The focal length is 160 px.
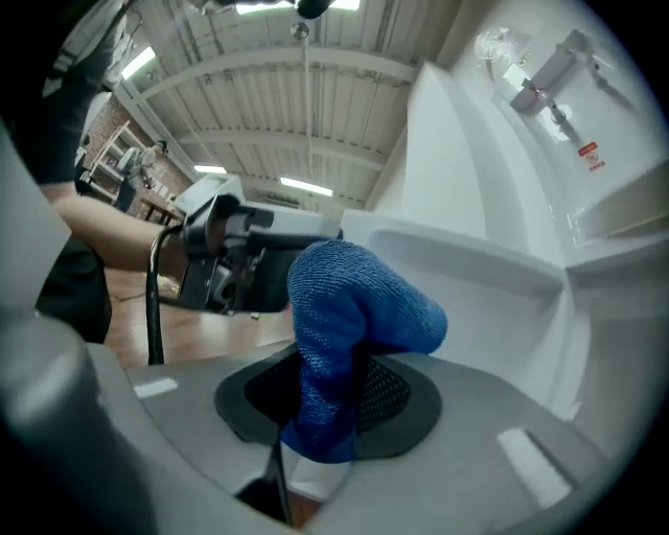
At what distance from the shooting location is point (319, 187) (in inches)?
128.65

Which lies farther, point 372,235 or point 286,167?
point 286,167

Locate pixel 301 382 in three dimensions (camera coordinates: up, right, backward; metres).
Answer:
(-0.074, -0.019, -0.085)

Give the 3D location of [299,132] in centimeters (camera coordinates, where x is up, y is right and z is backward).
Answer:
(245.4, -61.2, -243.2)

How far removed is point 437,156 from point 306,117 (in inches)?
101.49

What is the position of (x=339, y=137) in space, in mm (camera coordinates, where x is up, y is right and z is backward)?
(2279, 122, -2420)

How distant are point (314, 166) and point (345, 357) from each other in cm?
382.4

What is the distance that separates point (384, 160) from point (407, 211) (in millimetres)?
2448

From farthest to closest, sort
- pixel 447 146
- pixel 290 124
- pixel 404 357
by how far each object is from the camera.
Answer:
pixel 290 124 > pixel 447 146 > pixel 404 357

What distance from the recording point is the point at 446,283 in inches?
5.44

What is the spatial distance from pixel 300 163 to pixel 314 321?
382.8 centimetres

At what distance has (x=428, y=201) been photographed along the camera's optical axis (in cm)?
57.9

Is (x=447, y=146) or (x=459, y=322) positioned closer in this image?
(x=459, y=322)

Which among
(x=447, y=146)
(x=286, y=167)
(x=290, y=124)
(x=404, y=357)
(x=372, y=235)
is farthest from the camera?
(x=286, y=167)

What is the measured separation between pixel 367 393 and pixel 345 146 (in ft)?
10.864

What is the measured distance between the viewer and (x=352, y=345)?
88 mm

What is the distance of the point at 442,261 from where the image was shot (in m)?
0.132

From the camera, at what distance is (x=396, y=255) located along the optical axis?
0.453 ft

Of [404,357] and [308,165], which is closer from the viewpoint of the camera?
[404,357]

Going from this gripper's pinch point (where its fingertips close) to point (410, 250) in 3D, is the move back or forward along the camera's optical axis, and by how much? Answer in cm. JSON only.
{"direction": "forward", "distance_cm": 2.7}

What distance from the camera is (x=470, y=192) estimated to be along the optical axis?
33.1 cm

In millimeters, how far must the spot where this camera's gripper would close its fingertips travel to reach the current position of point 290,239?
78

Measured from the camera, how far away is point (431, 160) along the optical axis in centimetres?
59.9

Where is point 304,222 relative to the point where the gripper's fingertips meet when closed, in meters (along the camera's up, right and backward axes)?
(0.087, -0.015, -0.017)

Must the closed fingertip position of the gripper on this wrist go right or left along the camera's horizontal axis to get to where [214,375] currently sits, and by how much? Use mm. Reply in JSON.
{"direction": "left", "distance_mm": 44}

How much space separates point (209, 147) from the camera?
2.744m

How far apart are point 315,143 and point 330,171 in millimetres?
798
